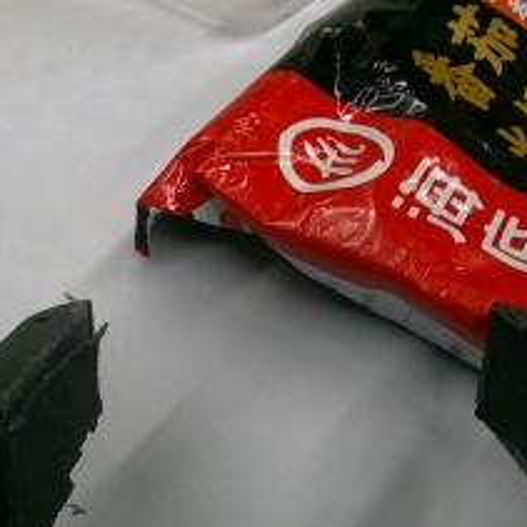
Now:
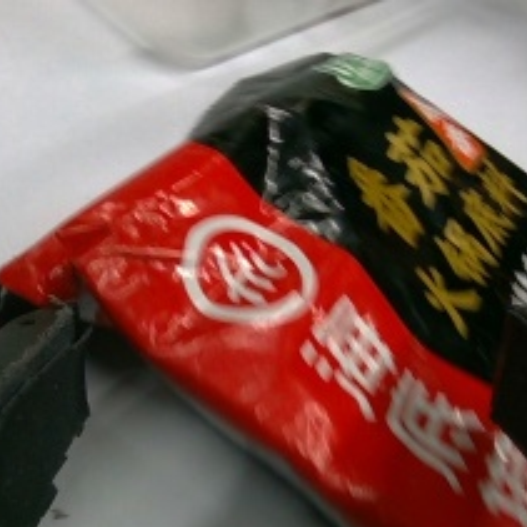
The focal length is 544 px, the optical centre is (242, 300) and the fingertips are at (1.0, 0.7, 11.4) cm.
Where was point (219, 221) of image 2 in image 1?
[303, 123]
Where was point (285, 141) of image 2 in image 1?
[350, 50]
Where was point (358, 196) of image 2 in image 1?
[426, 79]
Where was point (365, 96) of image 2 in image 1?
out of view
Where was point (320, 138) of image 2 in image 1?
[382, 40]
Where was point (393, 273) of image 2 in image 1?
[471, 134]
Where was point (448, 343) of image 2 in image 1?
out of view
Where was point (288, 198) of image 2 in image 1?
[360, 94]
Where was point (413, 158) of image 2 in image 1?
[478, 38]
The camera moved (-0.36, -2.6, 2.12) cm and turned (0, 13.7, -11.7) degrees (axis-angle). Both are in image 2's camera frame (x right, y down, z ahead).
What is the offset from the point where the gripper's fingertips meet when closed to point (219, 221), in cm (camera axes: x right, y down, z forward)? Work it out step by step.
Same point in image 1: (303, 123)
Lens distortion: small
With the camera's turn undone = (303, 123) rotated by (0, -13.7, 11.7) degrees = (208, 127)
Disparity in y = 127 − 221 = -94 px
Pixels from centre = 127 − 300 = -173 px
Depth = (focal length × move down − pixels from centre × move ahead) / disparity = (544 × (-2.6) − (-173) × 2.12) / (-94) = (-1414.4 − (-366.76)) / (-94) = -1047.64 / (-94) = 11.1 cm
Right of the camera = (x − centre x) × depth / focal length = (219 − 242) × 11.1 / 544 = -0.5 cm
Down from the camera = (y − centre y) × depth / focal length = (221 − 300) × 11.1 / 544 = -1.6 cm
Offset = (right, down, depth) − fingertips = (-0.5, -1.6, 11.1) − (1.0, 0.7, 11.4) = (-1.5, -2.3, -0.3) cm
Between the fingers? no
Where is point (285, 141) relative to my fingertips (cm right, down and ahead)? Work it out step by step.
Same point in image 1: (350, 50)
Lens distortion: small
With the camera's turn undone = (350, 50) rotated by (0, -13.7, 11.7) degrees = (266, 70)
Disparity in y = 70 − 141 = -71 px
Pixels from centre = 70 − 300 = -230 px
Depth = (focal length × move down − pixels from centre × move ahead) / disparity = (544 × (-2.6) − (-230) × 2.12) / (-71) = (-1414.4 − (-487.6)) / (-71) = -926.8 / (-71) = 13.1 cm
Right of the camera = (x − centre x) × depth / focal length = (285 − 242) × 13.1 / 544 = 1.0 cm
Down from the camera = (y − centre y) × depth / focal length = (141 − 300) × 13.1 / 544 = -3.8 cm
Offset = (right, down, depth) − fingertips = (1.0, -3.8, 13.1) − (1.0, 0.7, 11.4) = (0.0, -4.5, 1.7) cm
Between the fingers? no
